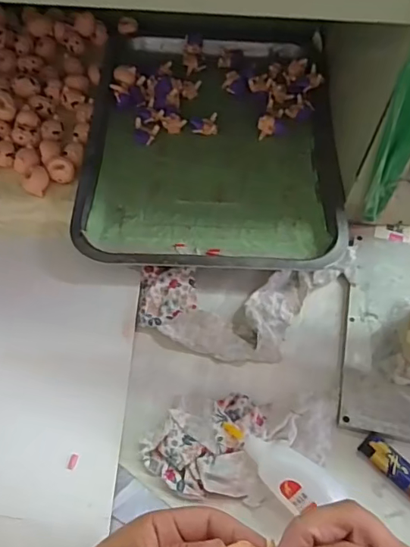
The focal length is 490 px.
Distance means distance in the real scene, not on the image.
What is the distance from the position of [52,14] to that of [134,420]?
0.51 metres

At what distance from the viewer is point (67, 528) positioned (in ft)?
1.15

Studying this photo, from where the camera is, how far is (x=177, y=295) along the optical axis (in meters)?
0.46

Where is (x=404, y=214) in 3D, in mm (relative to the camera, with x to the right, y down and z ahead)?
(205, -59, 526)

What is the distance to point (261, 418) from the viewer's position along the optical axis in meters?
0.41

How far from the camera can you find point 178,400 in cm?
41.3

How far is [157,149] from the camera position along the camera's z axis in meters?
0.55

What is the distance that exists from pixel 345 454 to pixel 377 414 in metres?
0.04

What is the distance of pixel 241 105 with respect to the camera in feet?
1.94

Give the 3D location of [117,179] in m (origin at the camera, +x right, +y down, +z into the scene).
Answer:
(-0.091, -0.096, 0.522)

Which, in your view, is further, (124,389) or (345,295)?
(345,295)

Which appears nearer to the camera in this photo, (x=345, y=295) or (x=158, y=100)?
(x=345, y=295)

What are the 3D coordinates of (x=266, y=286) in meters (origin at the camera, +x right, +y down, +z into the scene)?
(0.058, 0.014, 0.475)

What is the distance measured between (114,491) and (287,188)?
341mm

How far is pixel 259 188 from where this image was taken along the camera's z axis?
20.90 inches

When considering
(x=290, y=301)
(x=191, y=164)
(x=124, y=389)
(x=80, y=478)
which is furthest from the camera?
(x=191, y=164)

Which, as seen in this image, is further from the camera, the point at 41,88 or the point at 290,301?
the point at 41,88

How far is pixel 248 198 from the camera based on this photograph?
523mm

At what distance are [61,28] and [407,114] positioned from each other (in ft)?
1.42

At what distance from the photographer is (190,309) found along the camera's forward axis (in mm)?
456

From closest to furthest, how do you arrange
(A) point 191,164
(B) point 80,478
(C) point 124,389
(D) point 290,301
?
(B) point 80,478, (C) point 124,389, (D) point 290,301, (A) point 191,164

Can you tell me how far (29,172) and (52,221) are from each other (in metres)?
0.06

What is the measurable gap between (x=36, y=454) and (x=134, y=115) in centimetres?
37.2
